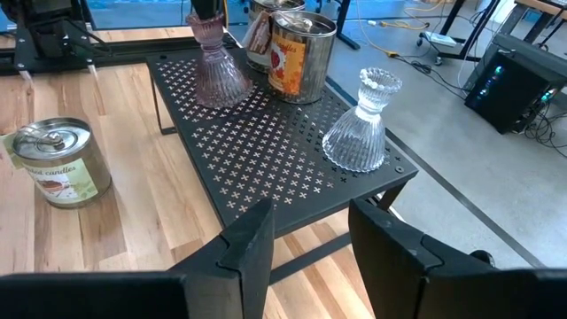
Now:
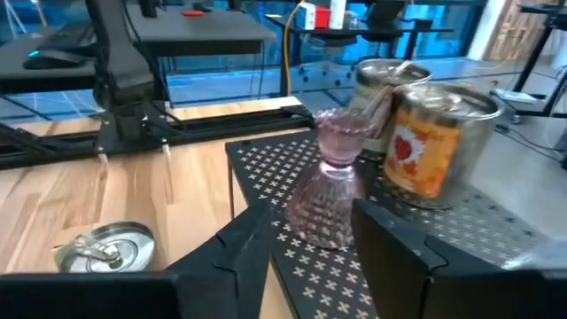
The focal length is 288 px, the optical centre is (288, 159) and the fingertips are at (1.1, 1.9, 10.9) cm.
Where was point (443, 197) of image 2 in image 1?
[303, 94]
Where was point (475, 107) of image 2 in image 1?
[324, 30]
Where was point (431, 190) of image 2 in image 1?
[294, 90]
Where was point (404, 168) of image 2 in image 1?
[276, 74]
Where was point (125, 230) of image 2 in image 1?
[63, 125]
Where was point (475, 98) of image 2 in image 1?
[323, 23]
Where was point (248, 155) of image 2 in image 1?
[165, 66]
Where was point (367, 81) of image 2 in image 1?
[255, 8]
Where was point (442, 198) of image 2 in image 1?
[302, 96]
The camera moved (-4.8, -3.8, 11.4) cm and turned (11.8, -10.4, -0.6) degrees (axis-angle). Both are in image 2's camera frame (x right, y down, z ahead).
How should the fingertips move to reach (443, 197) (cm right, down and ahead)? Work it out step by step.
Match in image 1: (303, 94)
Lens distortion: small
Without the rotation = (303, 94) rotated by (-11.8, 10.4, 0.6) degrees = (356, 154)
Disparity in x = 356 − 443 = -87 px
Pixels from centre = 356 − 288 = 68 px
Depth = (focal length × move right − pixels from centre × move ahead) / disparity = (288 × (-4.8) − 68 × 11.4) / (-87) = (-1382.4 − 775.2) / (-87) = -2157.6 / (-87) = 24.8 cm
Right of the camera = (x − centre x) × depth / focal length = (443 − 288) × 24.8 / 288 = 13.3 cm
Down from the camera = (y − centre y) × depth / focal length = (197 − 159) × 24.8 / 288 = 3.3 cm
Offset = (right, down, depth) − fingertips = (13.3, 3.3, 24.8) − (1.1, 1.9, 10.9) = (12.2, 1.4, 13.9) cm
Between the fingers? no
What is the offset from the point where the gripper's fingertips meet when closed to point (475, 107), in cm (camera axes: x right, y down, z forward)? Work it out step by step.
Match in image 1: (324, 30)
Lens distortion: small
Without the rotation = (324, 30) rotated by (-11.8, 10.4, 0.6) degrees = (376, 93)
Disparity in x = 376 − 475 = -99 px
Pixels from centre = 376 − 288 = 88 px
Depth = (focal length × move right − pixels from centre × move ahead) / disparity = (288 × (-4.8) − 88 × 11.4) / (-99) = (-1382.4 − 1003.2) / (-99) = -2385.6 / (-99) = 24.1 cm
Right of the camera = (x − centre x) × depth / focal length = (475 − 288) × 24.1 / 288 = 15.6 cm
Down from the camera = (y − centre y) × depth / focal length = (107 − 159) × 24.1 / 288 = -4.4 cm
Offset = (right, down, depth) − fingertips = (15.6, -4.4, 24.1) − (1.1, 1.9, 10.9) = (14.5, -6.3, 13.2) cm
Between the fingers? no
